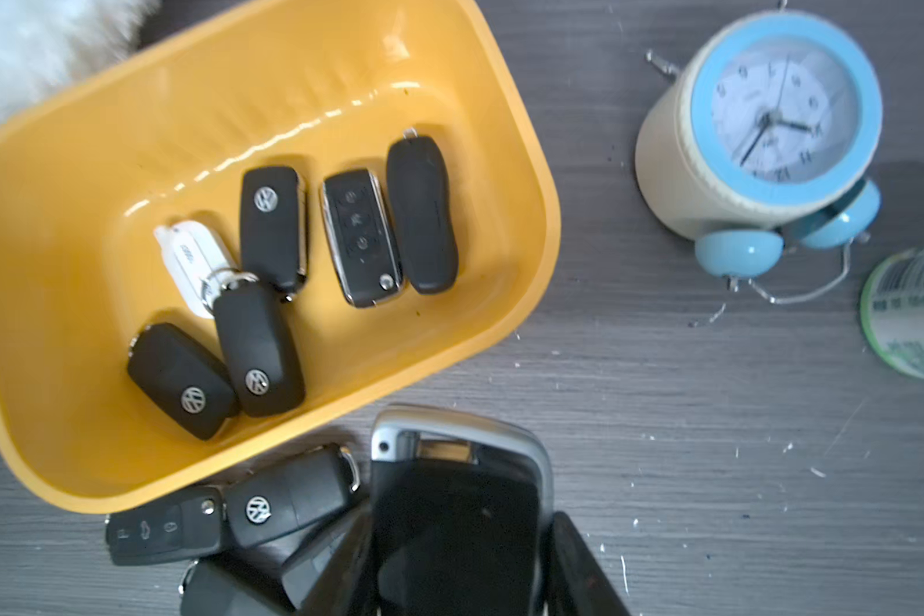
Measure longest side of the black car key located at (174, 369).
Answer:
I'd say 63 millimetres.
